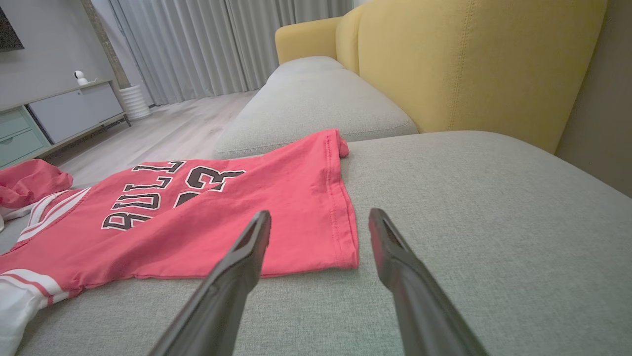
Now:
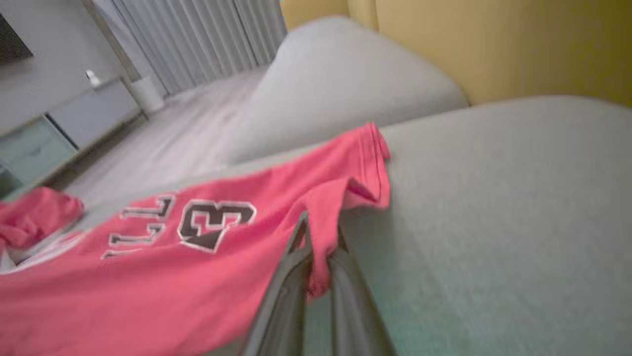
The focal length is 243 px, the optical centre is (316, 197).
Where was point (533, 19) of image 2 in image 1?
[463, 73]
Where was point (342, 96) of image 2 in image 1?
[319, 117]
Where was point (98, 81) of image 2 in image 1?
[85, 82]
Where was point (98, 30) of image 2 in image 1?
[94, 35]
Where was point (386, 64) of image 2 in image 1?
[358, 98]
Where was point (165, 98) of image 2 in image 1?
[150, 108]
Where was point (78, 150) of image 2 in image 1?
[52, 145]
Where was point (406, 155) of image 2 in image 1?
[357, 156]
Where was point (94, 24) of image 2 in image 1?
[91, 29]
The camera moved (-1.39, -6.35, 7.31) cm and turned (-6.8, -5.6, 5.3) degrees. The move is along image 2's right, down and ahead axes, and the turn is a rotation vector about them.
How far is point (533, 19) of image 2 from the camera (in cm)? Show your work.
In image 1: (463, 73)
Lens distortion: too large to triangulate
Depth ≈ 34.9 cm
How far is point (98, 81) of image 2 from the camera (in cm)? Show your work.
In image 1: (85, 82)
Lens distortion: too large to triangulate
Depth ≈ 229.7 cm
